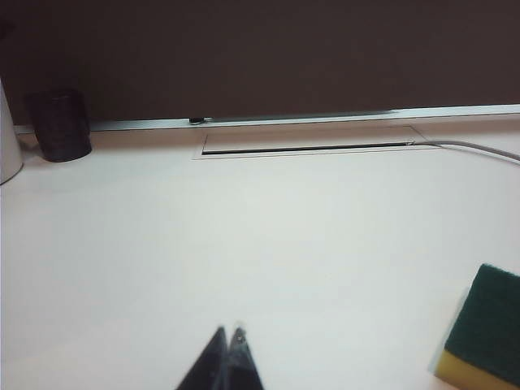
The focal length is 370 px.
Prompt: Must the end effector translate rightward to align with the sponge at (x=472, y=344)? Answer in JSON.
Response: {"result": true}

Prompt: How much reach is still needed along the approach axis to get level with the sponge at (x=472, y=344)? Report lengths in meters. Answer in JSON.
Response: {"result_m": 0.102}

